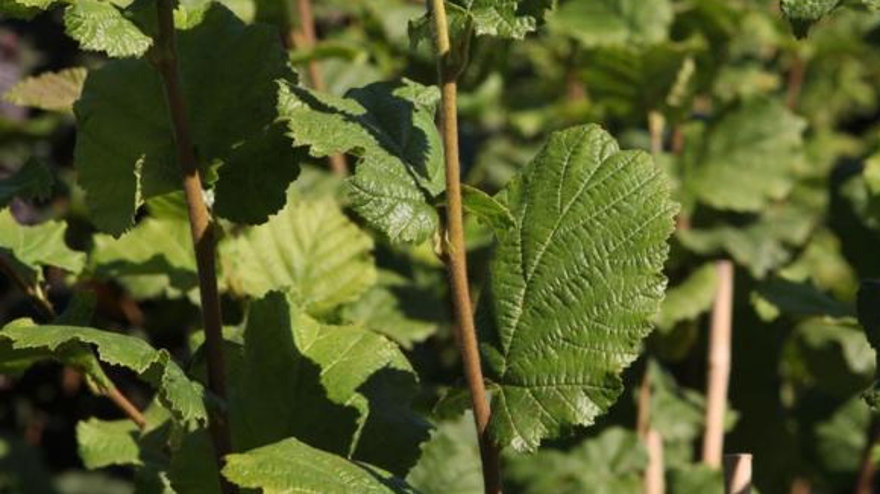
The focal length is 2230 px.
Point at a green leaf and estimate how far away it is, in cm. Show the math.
Pixel: (572, 284)
Opposite edges: (527, 450), (609, 138)
Apparent size = sqrt((609 - 527)^2 + (450 - 138)^2) = 323 px
Actual size: about 10.1 cm
Distance = focal length * actual size / apparent size = 2230 * 10.1 / 323 = 69.7 cm
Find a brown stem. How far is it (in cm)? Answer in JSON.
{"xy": [161, 15], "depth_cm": 70.2}
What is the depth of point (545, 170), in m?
0.72
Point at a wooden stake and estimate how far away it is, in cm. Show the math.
Pixel: (718, 364)
Opposite edges: (712, 465), (726, 259)
Apparent size = sqrt((726 - 712)^2 + (465 - 259)^2) = 206 px
Actual size: about 9.4 cm
Distance = focal length * actual size / apparent size = 2230 * 9.4 / 206 = 101.8 cm
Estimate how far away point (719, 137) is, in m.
1.12
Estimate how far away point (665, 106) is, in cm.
111.6
